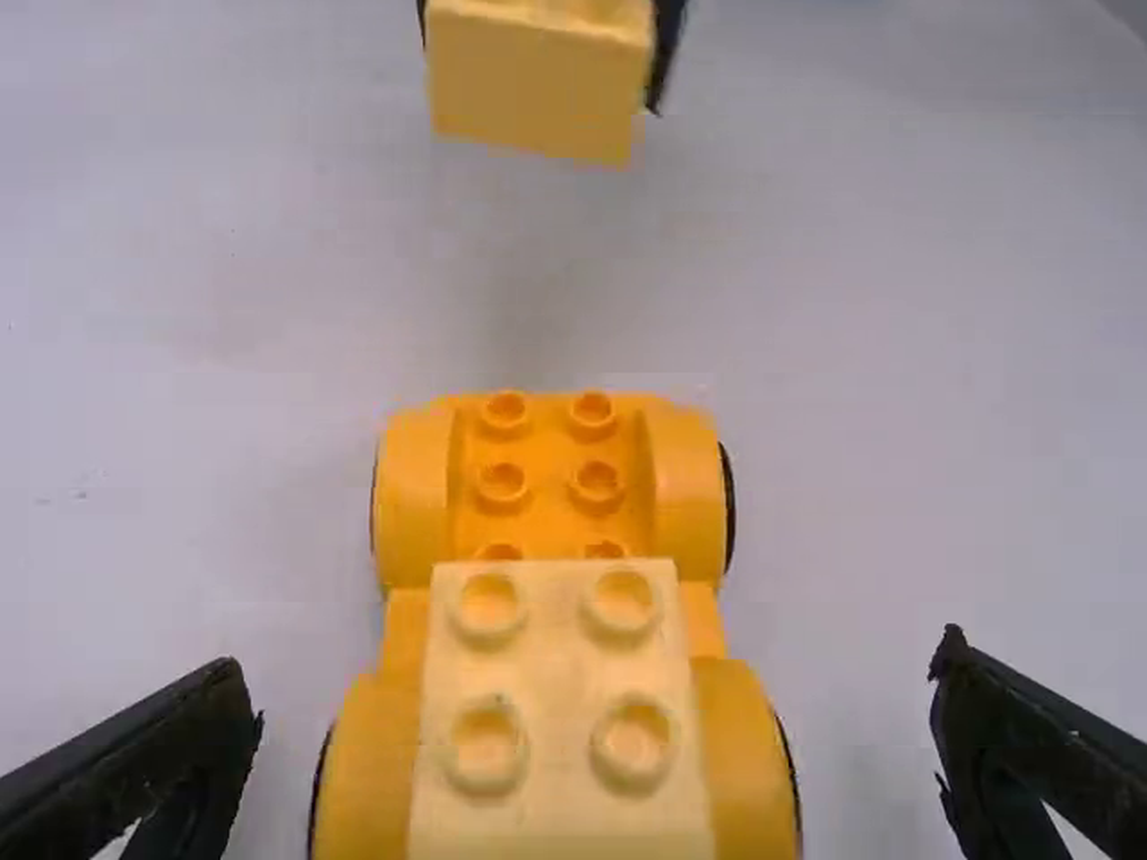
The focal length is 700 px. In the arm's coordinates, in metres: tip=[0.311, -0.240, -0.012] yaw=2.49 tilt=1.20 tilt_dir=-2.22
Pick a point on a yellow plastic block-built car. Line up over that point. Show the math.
Yellow plastic block-built car: at (556, 708)
Going straight down, the gripper lands at: (592, 690)
Error right in the image ≈ -0.004 m
Error up in the image ≈ -0.008 m
Image right, in the arm's axes = (cos(yaw), sin(yaw)) = (cos(2.49), sin(2.49)) = (-0.795, 0.606)
Image up, in the arm's axes = (-sin(yaw), cos(yaw)) = (-0.606, -0.795)
Move = error right × image right + error up × image up = -0.004 × (-0.795, 0.606) + (-0.008) × (-0.606, -0.795) = (0.008, 0.004) m
New position = tip + move = (0.311, -0.240) + (0.008, 0.004) = (0.319, -0.236) m
Distance to move = √(0.008² + 0.004²) = 0.009 m
Lined up already (within 0.02 m)? 0.009 < 0.02, so yes
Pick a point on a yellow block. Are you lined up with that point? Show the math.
Yellow block: at (543, 76)
Going straight down, the gripper lands at: (592, 690)
Error right in the image ≈ -0.006 m
Error up in the image ≈ 0.070 m
Image right, in the arm's axes = (cos(yaw), sin(yaw)) = (cos(2.49), sin(2.49)) = (-0.795, 0.606)
Image up, in the arm's axes = (-sin(yaw), cos(yaw)) = (-0.606, -0.795)
Move = error right × image right + error up × image up = -0.006 × (-0.795, 0.606) + 0.070 × (-0.606, -0.795) = (-0.038, -0.059) m
New position = tip + move = (0.311, -0.240) + (-0.038, -0.059) = (0.273, -0.299) m
Distance to move = √((-0.038)² + (-0.059)²) = 0.070 m
Lined up (within 0.02 m)? 0.070 ≥ 0.02, so no
